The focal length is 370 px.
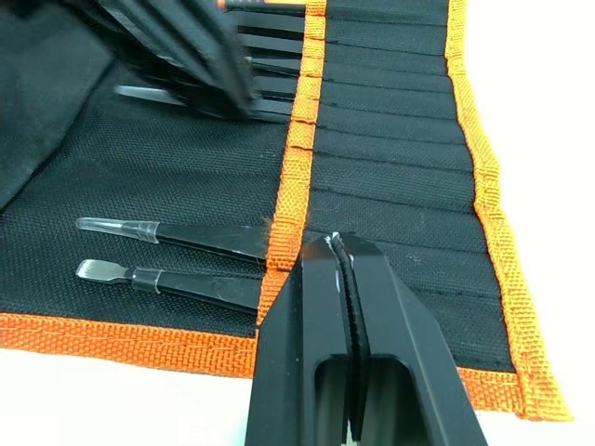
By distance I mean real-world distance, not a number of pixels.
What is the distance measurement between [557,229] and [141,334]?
0.119 m

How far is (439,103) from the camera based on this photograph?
0.138 meters

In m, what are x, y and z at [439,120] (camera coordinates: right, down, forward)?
(0.050, -0.036, 0.133)

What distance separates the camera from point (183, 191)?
0.378ft

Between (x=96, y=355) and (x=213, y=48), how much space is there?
3.46 inches

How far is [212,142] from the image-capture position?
12.4 centimetres

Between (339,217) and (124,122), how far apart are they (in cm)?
8.0

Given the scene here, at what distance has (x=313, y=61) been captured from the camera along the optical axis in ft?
0.478

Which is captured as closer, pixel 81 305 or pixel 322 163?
pixel 81 305

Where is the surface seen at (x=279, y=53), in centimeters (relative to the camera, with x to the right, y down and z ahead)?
(-0.8, -6.6, 14.6)

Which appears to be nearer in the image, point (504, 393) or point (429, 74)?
point (504, 393)

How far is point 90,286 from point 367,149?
9.1cm

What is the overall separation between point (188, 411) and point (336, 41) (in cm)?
14.2

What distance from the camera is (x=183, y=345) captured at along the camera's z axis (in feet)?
0.292

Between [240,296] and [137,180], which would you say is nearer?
[240,296]

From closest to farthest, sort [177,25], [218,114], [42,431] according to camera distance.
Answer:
1. [42,431]
2. [177,25]
3. [218,114]

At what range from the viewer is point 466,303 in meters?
0.095

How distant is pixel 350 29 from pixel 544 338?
0.134 m

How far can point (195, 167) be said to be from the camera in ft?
0.394

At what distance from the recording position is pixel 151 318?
0.303ft

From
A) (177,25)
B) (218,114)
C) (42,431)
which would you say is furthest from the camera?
(218,114)

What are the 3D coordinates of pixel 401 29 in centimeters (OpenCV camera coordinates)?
(4.4, -8.3, 15.9)

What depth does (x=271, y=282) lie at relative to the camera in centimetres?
9.7
